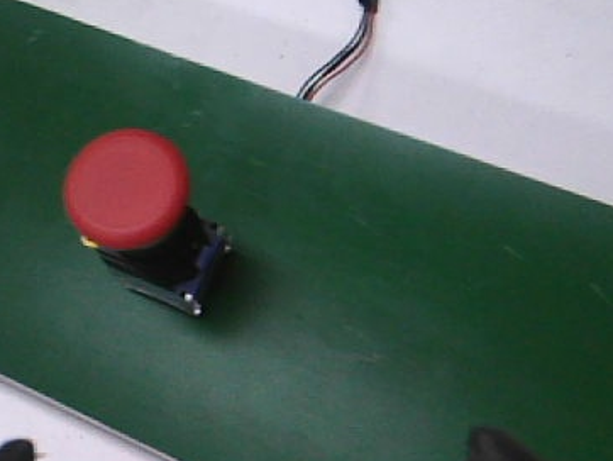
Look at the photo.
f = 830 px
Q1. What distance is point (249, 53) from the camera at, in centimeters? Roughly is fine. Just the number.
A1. 42

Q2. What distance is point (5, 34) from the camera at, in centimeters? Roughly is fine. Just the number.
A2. 35

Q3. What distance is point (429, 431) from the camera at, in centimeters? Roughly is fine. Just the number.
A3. 28

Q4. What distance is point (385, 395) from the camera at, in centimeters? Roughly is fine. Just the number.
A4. 29

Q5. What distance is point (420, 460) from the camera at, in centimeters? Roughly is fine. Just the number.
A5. 28

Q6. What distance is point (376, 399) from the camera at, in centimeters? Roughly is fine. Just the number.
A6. 29

